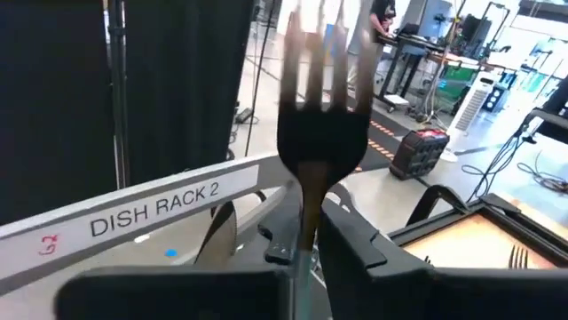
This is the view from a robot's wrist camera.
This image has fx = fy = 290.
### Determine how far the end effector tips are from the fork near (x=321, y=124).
37 millimeters

